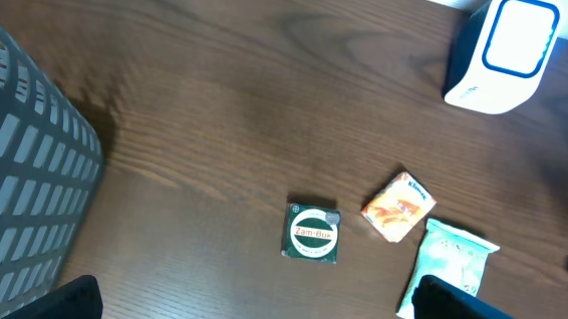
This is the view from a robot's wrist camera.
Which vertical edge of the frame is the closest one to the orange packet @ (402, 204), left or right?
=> right
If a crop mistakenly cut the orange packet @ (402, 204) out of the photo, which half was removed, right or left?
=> right
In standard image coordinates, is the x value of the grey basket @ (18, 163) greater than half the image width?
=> no
